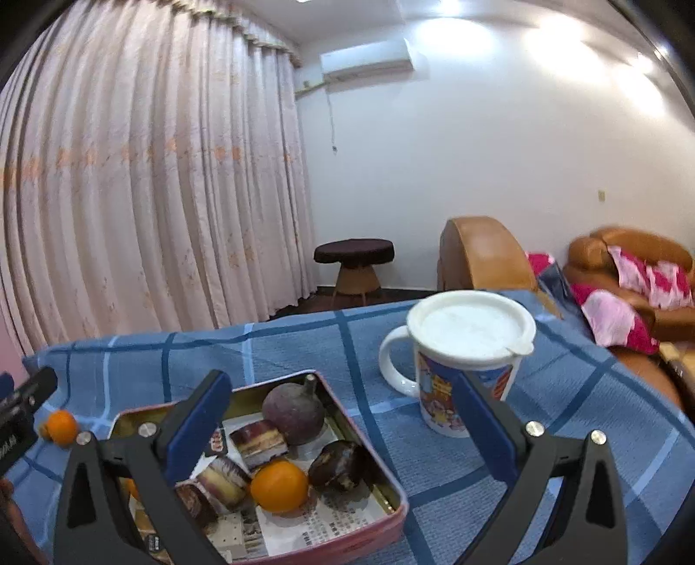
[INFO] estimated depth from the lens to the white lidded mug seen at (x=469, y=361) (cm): 14
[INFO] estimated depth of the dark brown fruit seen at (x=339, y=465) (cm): 14
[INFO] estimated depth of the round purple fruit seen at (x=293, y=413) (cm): 18
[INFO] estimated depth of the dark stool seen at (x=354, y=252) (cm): 188
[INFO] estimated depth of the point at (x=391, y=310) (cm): 30
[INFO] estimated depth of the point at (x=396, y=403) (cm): 23
